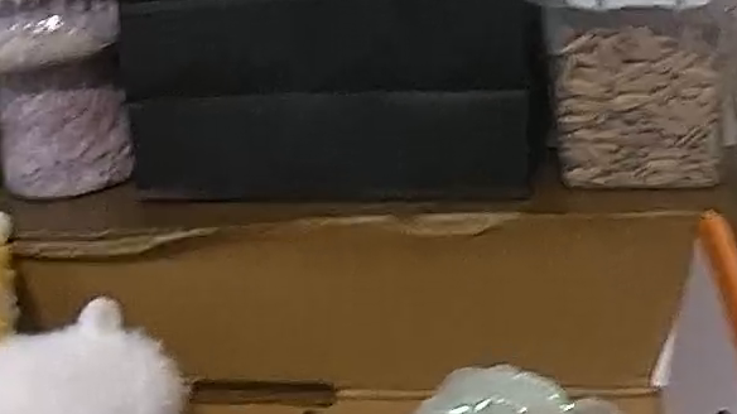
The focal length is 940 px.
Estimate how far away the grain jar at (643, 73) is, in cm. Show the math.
True size ≈ 9.6 cm
Opposite edges: (550, 73), (721, 73)
Size in pixels = 721 − 550 = 171 px
Distance from the camera = focal length × true size / size in pixels = 940 × 9.6 / 171 = 52.8 cm
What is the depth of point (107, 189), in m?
0.614
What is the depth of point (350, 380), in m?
0.346
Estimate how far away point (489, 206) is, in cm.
53.4
